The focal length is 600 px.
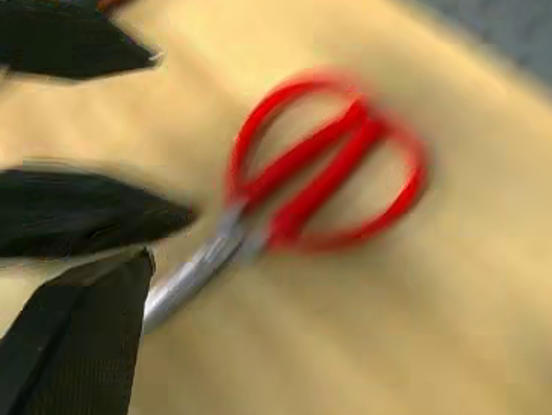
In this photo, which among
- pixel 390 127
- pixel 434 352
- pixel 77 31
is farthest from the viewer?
pixel 390 127

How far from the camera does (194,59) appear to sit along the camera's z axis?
1.064 ft

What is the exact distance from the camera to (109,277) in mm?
89

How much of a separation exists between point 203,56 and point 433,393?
0.207 metres

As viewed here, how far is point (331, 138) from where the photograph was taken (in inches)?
11.00

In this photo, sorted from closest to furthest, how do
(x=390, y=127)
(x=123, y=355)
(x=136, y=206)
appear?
(x=123, y=355), (x=136, y=206), (x=390, y=127)

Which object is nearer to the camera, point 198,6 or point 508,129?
point 508,129

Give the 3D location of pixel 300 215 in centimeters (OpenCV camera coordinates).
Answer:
(1.1, 0.4, 26.4)

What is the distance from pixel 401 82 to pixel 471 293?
11.4 centimetres

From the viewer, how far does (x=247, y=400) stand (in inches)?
9.27

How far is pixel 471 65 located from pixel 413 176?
0.242ft

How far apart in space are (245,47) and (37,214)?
20.3cm

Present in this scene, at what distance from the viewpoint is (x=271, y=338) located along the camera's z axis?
24.5 cm

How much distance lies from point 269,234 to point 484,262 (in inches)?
3.66

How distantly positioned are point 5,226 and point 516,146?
22.1 centimetres

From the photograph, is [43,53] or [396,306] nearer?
[43,53]

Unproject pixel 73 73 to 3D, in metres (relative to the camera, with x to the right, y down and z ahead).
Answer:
(-0.067, -0.044, 0.202)

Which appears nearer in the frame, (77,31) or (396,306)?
(77,31)

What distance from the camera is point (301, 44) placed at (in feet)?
1.046

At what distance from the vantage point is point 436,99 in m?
0.290

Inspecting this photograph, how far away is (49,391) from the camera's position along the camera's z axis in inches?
2.67

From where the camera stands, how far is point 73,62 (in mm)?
199

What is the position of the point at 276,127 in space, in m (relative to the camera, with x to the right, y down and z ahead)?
(0.000, -0.039, 0.296)
